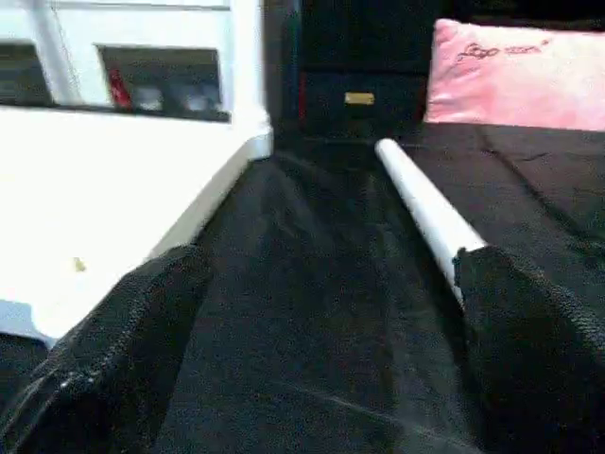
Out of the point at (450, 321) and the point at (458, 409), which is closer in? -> the point at (458, 409)
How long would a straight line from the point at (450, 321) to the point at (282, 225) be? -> approx 0.180 m
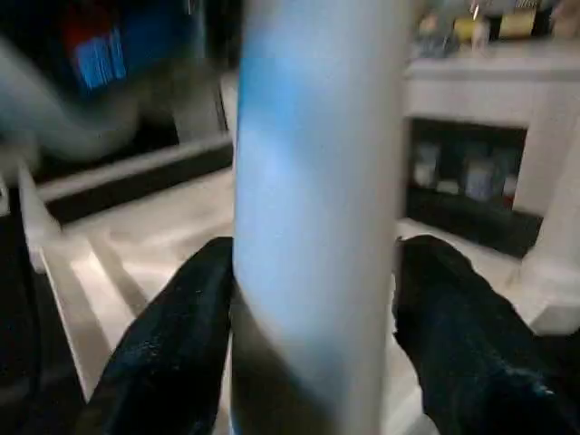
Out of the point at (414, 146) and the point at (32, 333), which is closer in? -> the point at (32, 333)
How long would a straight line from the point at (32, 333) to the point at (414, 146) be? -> approx 0.711 m
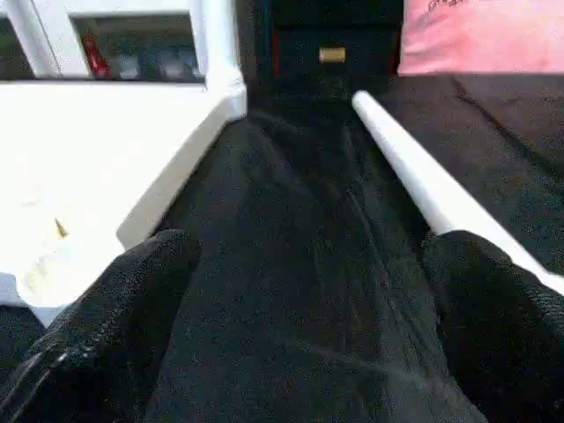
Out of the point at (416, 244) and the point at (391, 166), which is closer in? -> the point at (416, 244)
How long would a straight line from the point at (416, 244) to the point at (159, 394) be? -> approx 0.196 m
